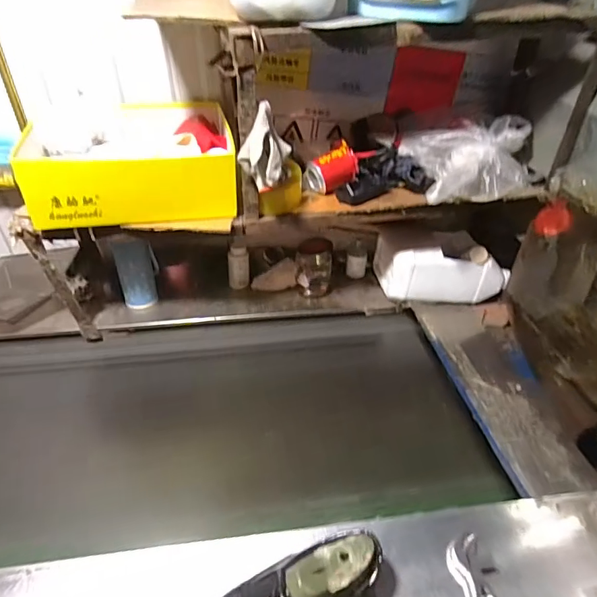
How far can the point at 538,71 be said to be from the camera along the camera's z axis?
0.876 meters

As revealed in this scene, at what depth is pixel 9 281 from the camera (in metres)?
1.035

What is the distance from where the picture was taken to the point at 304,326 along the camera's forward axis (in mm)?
1005

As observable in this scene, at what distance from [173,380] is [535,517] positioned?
66.1cm

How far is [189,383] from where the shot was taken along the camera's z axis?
89.7 centimetres

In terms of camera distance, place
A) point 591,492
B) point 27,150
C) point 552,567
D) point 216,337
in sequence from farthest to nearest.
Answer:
1. point 216,337
2. point 27,150
3. point 591,492
4. point 552,567

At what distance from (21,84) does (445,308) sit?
0.995 m

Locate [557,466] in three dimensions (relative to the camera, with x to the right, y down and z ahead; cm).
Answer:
(40.5, 26.3, 69.3)

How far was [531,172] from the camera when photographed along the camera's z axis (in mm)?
921

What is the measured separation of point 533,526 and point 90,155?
97.0 cm

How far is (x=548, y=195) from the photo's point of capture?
2.778ft

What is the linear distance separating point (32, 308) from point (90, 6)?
618mm

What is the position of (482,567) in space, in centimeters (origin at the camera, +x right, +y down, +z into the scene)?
(23.3, 34.0, 56.1)

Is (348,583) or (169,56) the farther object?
(169,56)

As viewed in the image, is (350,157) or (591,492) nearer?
(591,492)

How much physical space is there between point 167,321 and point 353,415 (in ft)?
1.486

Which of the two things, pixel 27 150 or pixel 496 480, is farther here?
pixel 27 150

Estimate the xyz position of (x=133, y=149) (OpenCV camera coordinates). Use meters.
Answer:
(-0.335, -0.303, 0.901)

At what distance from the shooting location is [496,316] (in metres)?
1.049

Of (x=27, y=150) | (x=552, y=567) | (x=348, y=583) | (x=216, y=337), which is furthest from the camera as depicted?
(x=216, y=337)

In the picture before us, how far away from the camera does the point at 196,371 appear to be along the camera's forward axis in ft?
3.010

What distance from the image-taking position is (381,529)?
0.590m

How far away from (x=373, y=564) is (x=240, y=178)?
0.586 meters
